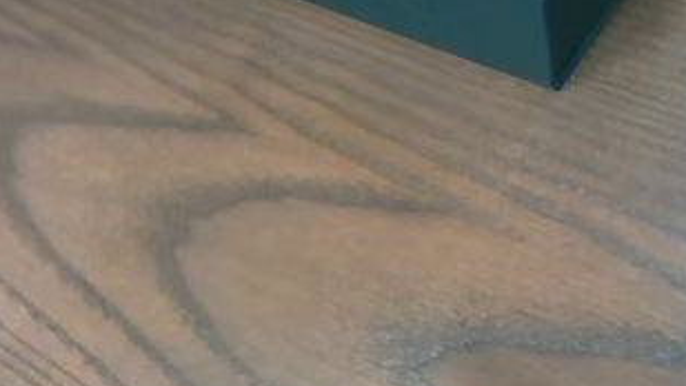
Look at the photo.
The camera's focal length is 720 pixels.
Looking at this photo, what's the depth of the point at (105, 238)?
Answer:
Looks like 25.4 centimeters.
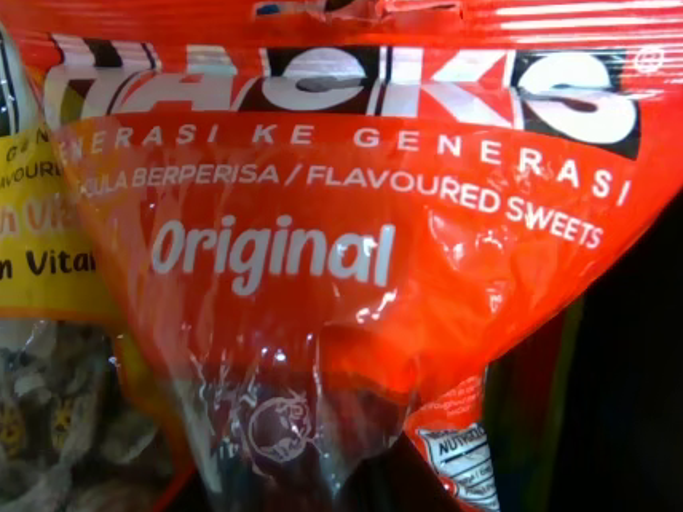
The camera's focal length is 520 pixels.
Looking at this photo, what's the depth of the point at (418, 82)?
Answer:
Looks like 7.6 centimeters.
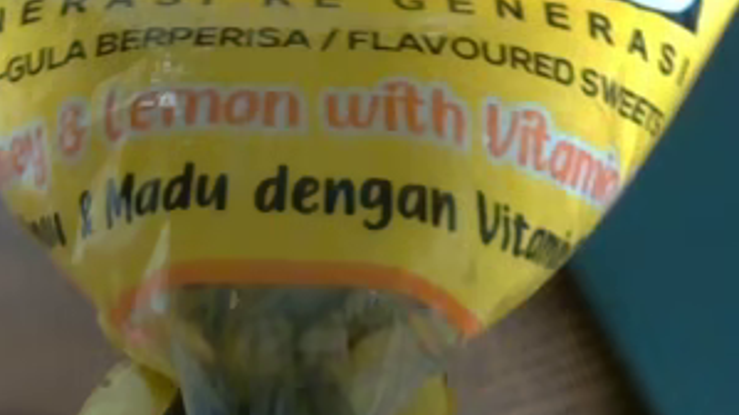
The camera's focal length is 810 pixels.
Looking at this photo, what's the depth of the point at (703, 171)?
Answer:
Looks like 21.7 centimeters.
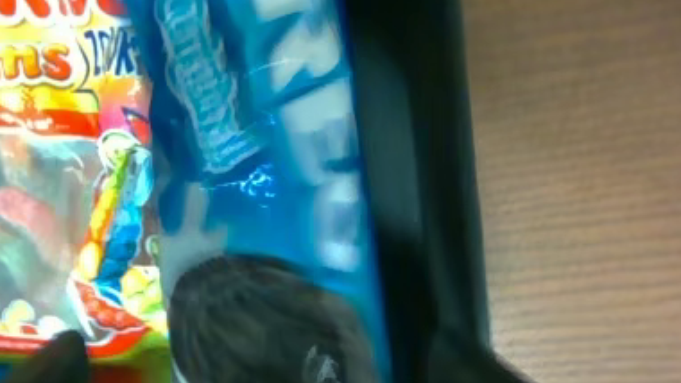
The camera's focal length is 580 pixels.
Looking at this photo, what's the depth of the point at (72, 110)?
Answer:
Looks like 16.0 centimeters.
